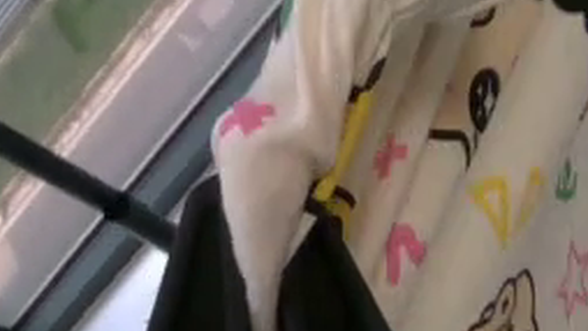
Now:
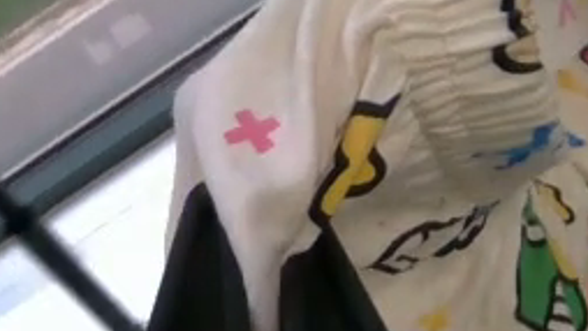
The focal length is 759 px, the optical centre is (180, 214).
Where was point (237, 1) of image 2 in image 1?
out of view
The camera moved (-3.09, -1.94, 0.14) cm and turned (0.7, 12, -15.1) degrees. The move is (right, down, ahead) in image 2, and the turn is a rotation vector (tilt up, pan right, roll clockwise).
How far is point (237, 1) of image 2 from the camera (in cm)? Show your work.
Same point in image 1: out of view, so can't triangulate
Estimated depth ≈ 177.6 cm
